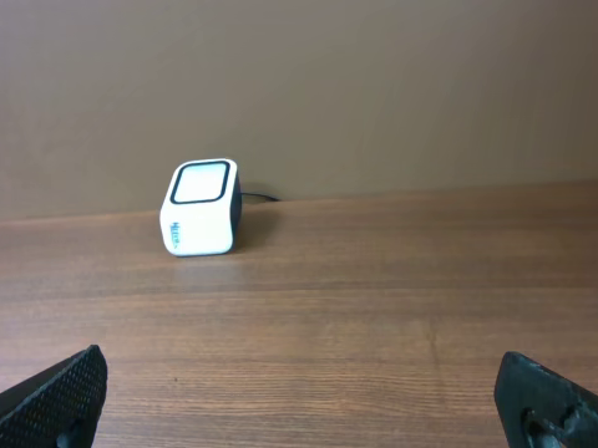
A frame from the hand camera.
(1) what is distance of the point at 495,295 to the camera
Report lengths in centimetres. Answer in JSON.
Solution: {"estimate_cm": 38.5}
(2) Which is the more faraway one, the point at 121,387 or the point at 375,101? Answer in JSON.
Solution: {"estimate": "point at 375,101"}
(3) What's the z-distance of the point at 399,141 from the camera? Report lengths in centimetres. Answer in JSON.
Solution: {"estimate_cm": 58.7}
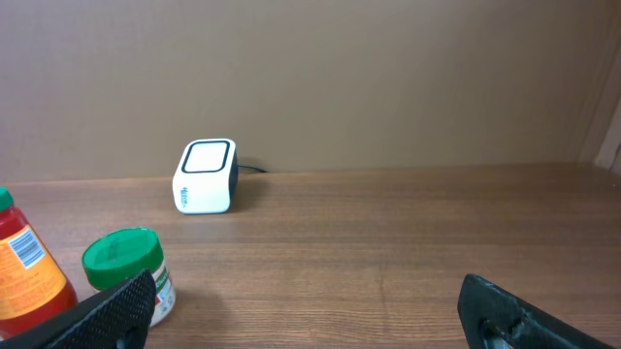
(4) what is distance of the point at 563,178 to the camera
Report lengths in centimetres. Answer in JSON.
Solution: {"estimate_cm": 56.8}
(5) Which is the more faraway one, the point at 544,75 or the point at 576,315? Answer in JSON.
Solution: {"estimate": "point at 544,75"}
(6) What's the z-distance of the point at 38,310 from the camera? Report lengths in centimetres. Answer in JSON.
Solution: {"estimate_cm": 27.8}
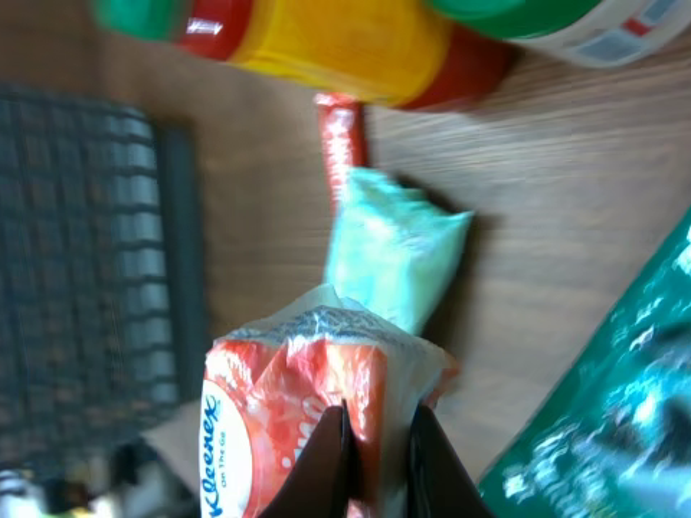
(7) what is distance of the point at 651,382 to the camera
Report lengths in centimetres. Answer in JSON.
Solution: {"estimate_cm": 15.7}
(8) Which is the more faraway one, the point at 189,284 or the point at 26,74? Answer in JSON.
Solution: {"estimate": "point at 26,74"}
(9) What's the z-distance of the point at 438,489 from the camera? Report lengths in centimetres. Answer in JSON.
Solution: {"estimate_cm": 6.1}
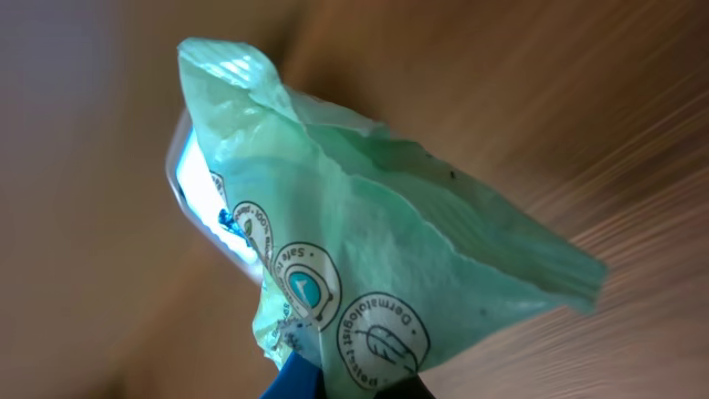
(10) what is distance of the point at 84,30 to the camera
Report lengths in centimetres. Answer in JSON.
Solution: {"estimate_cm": 20.6}
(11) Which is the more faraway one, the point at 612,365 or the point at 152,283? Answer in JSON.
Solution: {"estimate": "point at 152,283"}
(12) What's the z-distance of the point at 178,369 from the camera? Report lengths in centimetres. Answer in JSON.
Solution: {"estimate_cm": 52.6}
